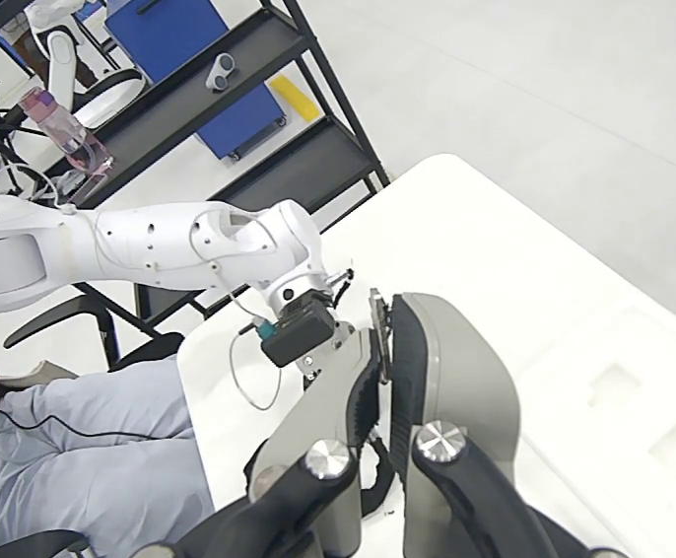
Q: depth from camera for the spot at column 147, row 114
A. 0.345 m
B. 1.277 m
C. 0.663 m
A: B
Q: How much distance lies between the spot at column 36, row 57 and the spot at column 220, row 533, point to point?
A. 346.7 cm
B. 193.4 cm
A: A
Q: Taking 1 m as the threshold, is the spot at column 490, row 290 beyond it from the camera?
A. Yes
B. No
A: B
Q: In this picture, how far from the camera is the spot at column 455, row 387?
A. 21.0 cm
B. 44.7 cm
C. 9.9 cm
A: C
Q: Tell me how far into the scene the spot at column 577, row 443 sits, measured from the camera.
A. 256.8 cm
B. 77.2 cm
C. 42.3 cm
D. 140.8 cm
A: C
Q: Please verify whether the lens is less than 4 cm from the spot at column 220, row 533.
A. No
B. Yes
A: A
